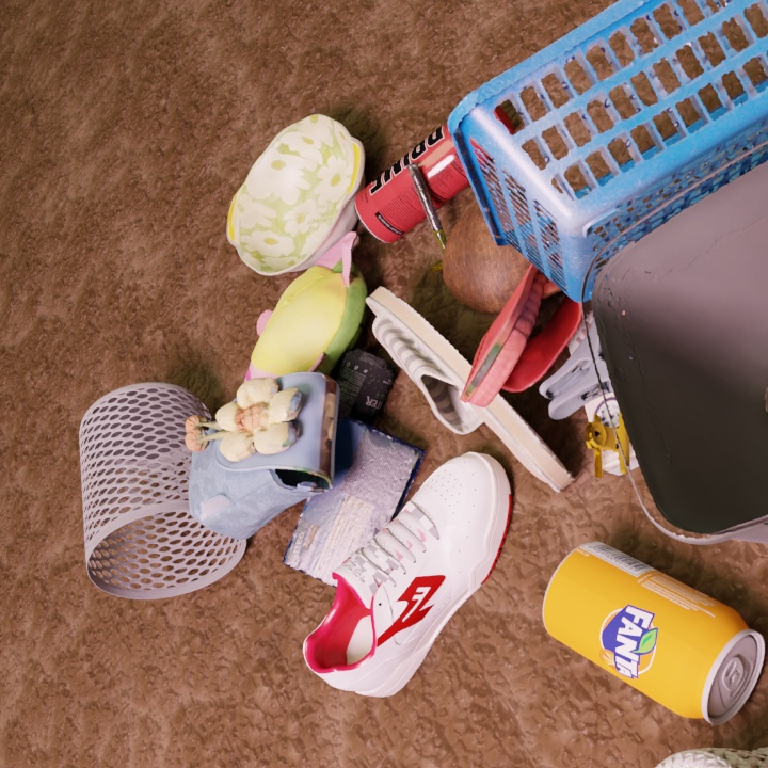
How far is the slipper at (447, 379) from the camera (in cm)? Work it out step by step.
Edge pixels: (367, 297), (557, 491)
Actual size across the view ≈ 23.5 cm
Apparent size = sqrt((557 - 367)^2 + (491 - 297)^2) = 272 px
Focal length ≈ 980 px
Depth = focal length * actual size / apparent size = 980 * 23.5 / 272 = 84.7 cm
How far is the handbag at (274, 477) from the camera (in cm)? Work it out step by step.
Edge pixels: (190, 515), (336, 386)
Actual size across the view ≈ 17.9 cm
Apparent size = sqrt((336 - 190)^2 + (515 - 386)^2) = 195 px
Depth = focal length * actual size / apparent size = 980 * 17.9 / 195 = 90.0 cm
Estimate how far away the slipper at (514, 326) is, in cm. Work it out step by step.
Edge pixels: (547, 278), (464, 402)
Actual size across the view ≈ 11.8 cm
Apparent size = sqrt((547 - 464)^2 + (402 - 278)^2) = 149 px
Depth = focal length * actual size / apparent size = 980 * 11.8 / 149 = 77.6 cm
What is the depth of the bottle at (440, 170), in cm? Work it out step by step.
Edge pixels: (365, 228), (514, 108)
Actual size across the view ≈ 19.0 cm
Apparent size = sqrt((514 - 365)^2 + (228 - 108)^2) = 191 px
Depth = focal length * actual size / apparent size = 980 * 19.0 / 191 = 97.5 cm
